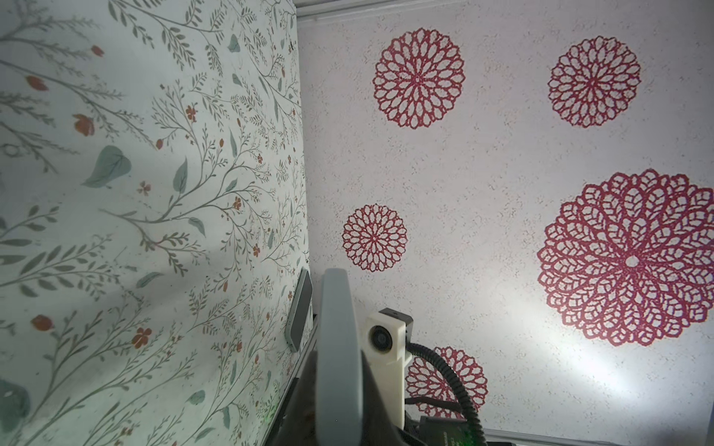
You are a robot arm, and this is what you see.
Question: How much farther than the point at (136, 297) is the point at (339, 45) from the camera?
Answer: 43.8cm

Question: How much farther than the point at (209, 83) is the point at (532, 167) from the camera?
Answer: 31.3cm

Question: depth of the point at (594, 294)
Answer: 59.0cm

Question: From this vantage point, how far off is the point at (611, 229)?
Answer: 56.7cm

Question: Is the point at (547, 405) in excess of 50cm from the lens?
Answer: yes

